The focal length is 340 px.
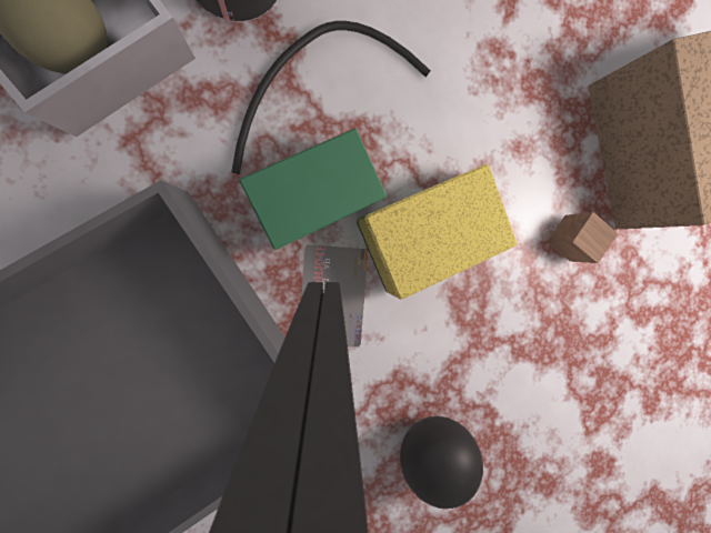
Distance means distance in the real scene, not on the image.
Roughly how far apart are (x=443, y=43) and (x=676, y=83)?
17.5cm

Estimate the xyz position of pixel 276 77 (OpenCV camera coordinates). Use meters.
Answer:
(-0.064, -0.152, 0.275)

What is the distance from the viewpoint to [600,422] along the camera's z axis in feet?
1.137

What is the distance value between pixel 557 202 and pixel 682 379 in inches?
9.37

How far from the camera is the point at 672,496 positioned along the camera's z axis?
368 millimetres

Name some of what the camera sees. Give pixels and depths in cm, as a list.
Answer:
- block (313, 189): 24.0 cm
- ball (441, 462): 25.4 cm
- sponge (438, 232): 26.3 cm
- card (350, 279): 29.5 cm
- tray (102, 72): 21.9 cm
- bin (127, 372): 26.8 cm

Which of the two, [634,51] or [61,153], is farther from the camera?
[634,51]

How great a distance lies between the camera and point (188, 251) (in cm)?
27.0

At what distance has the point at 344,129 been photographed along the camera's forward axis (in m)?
0.287

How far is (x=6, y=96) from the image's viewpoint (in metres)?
0.246

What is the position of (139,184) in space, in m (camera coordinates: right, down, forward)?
(-0.166, -0.063, 0.264)

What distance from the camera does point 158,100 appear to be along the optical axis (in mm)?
262

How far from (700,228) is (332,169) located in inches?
15.19

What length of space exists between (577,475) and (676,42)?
0.385 meters

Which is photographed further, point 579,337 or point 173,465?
point 579,337

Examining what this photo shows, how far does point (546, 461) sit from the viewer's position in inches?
13.35

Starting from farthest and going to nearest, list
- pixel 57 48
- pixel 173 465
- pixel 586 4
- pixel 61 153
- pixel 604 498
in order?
pixel 604 498, pixel 586 4, pixel 173 465, pixel 61 153, pixel 57 48

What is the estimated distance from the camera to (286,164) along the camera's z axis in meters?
0.236
